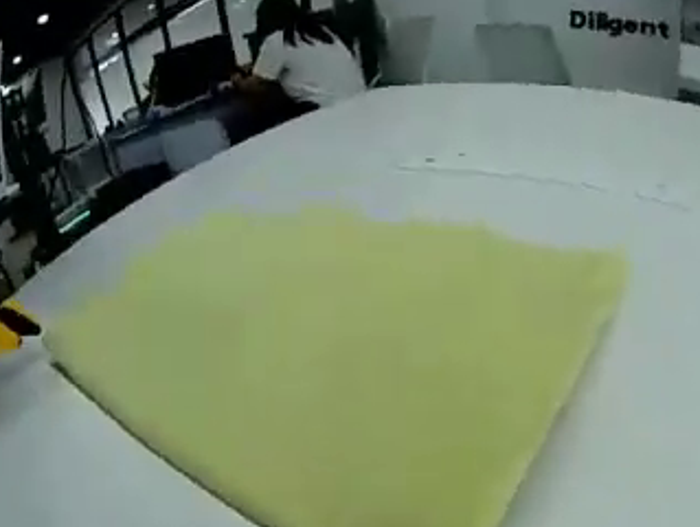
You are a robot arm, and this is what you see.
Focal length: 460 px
How far does the camera sit from the surface at <376, 126>?
1: 119.1 cm 2: 70.0 cm 3: 202.5 cm 4: 41.2 cm

2

How far is the garment at pixel <341, 378> to the surface at <668, 354>?
1: 15.3 cm 2: 7.6 cm

1

Is the surface at <143, 297> less than 80 cm away from where the picture was taken?
1: No 2: Yes

2

